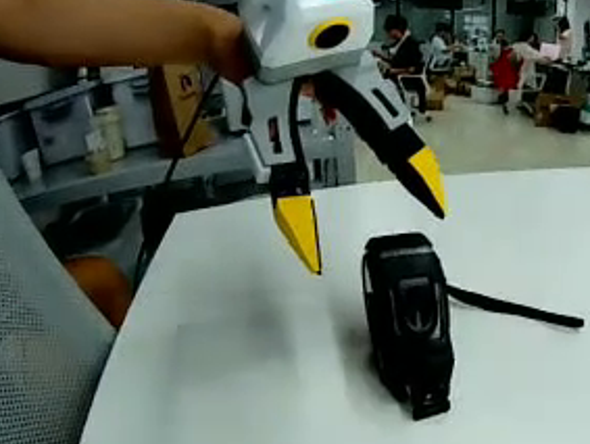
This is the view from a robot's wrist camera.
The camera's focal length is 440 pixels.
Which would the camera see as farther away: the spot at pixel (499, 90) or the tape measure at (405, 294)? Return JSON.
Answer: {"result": "spot at pixel (499, 90)"}
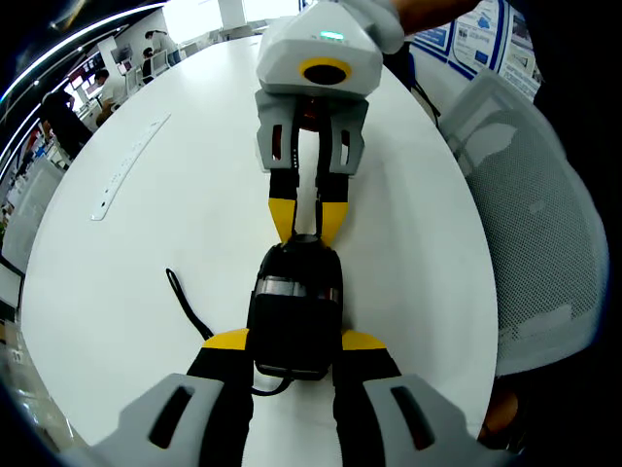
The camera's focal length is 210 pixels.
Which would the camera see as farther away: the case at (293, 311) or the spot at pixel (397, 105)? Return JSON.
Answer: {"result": "spot at pixel (397, 105)"}
